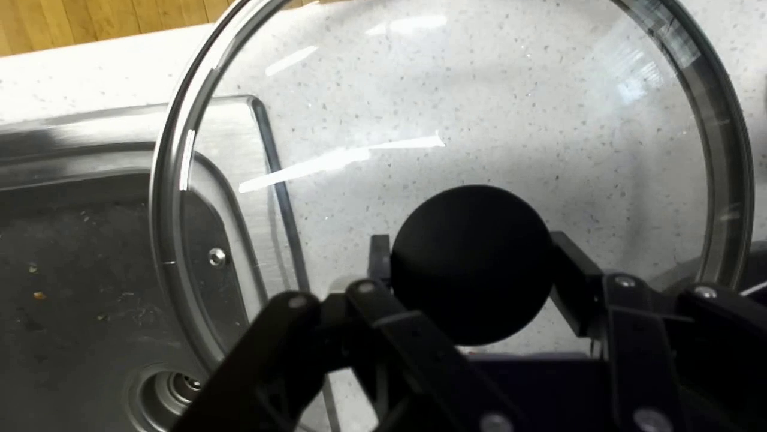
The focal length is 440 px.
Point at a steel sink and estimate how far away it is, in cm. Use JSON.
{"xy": [108, 240], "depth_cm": 43.7}
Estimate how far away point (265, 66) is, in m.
0.257
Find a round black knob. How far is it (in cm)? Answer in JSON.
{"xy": [471, 264], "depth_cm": 14.9}
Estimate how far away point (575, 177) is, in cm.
26.5
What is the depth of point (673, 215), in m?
0.269
